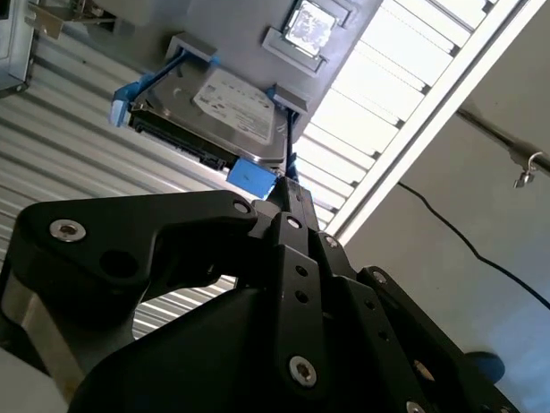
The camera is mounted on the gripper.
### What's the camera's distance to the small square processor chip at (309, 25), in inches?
11.7

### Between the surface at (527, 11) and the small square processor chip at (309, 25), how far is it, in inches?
7.5

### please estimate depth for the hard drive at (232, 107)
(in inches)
10.2

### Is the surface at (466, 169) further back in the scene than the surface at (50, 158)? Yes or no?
Yes

